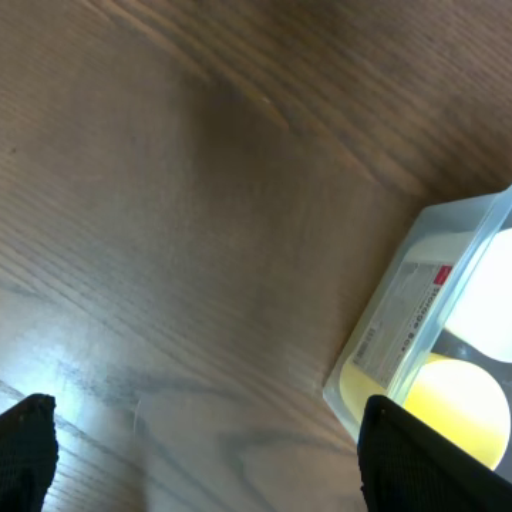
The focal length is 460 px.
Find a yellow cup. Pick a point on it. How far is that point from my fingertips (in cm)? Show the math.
Where the fingertips would meet: at (196, 420), depth ~ 9.5 cm
Yellow cup: at (458, 400), depth ~ 25.5 cm
Forward = object depth - fingertip depth = 25.5 - 9.5 = 16.0 cm
Right of the fingertips ~ 14.4 cm
Down from the fingertips ~ 4.6 cm
Distance = sqrt(forward**2 + right**2 + down**2) = sqrt(16.0**2 + 14.4**2 + 4.6**2) = 22.0 cm
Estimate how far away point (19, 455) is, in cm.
7.8
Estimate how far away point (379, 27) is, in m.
0.32
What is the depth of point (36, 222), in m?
0.30
